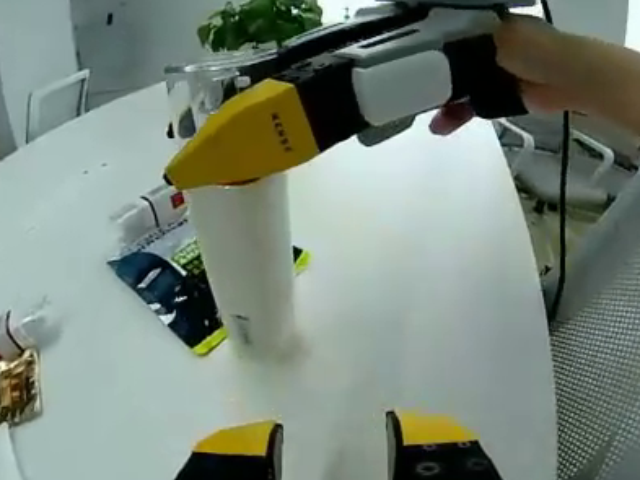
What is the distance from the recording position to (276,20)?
762 millimetres

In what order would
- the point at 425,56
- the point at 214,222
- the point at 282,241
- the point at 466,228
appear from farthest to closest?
the point at 466,228, the point at 282,241, the point at 214,222, the point at 425,56

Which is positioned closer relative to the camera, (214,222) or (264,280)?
(214,222)

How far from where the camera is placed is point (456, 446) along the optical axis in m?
0.080

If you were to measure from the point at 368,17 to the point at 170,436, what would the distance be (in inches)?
9.78

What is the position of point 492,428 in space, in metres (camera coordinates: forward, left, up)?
(0.154, -0.096, -0.105)

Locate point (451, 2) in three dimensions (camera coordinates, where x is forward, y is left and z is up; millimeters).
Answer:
(107, -52, 97)

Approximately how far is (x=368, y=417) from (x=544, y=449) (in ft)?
0.353

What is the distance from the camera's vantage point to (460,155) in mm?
466

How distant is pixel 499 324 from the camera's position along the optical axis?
21.6 centimetres

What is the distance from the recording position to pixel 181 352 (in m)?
0.203

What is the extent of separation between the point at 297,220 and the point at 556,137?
1.705 meters

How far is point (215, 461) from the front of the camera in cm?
7.3

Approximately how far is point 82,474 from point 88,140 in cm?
70.3

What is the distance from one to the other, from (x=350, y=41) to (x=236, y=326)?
0.160m

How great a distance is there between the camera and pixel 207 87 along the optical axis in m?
0.117

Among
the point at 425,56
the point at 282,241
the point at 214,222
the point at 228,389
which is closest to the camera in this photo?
the point at 425,56

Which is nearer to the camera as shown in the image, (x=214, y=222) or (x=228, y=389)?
(x=214, y=222)

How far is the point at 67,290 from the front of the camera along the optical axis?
24.6 cm

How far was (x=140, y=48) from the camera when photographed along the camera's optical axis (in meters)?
2.365

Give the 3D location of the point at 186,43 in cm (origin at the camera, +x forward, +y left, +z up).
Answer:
(228.8, 107.5, 158.4)

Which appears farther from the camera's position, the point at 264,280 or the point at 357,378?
the point at 357,378

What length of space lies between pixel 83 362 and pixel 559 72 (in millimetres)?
328
